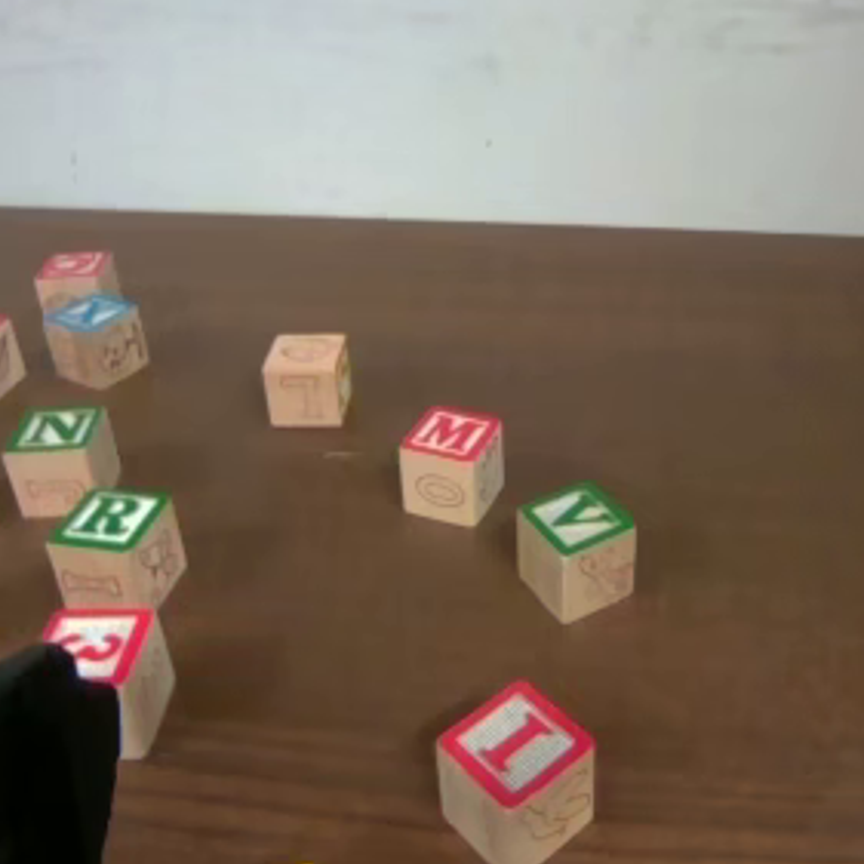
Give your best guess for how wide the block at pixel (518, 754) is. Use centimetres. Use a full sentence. A grasp on the block at pixel (518, 754) requires a jaw opening of about 4.4 centimetres.
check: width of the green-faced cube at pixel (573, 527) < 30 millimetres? no
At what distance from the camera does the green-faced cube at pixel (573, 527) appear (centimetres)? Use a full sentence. From where the picture was taken, the green-faced cube at pixel (573, 527) is about 33.3 centimetres away.
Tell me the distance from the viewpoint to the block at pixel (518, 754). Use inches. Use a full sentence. The range from the camera to the block at pixel (518, 754) is 10.0 inches.
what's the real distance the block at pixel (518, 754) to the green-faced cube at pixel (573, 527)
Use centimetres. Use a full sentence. The block at pixel (518, 754) and the green-faced cube at pixel (573, 527) are 9.1 centimetres apart.
